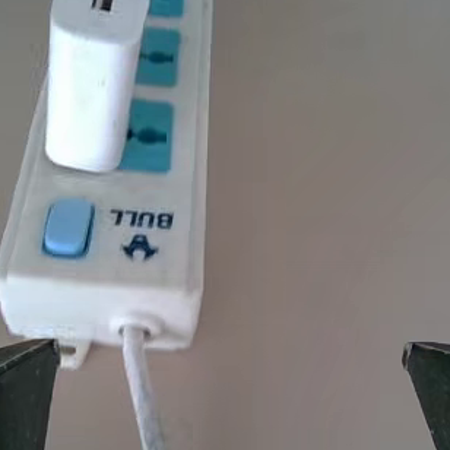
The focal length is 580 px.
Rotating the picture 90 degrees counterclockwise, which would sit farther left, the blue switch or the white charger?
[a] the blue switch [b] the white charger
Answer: [b]
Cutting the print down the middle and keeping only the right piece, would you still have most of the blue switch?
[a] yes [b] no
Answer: [b]
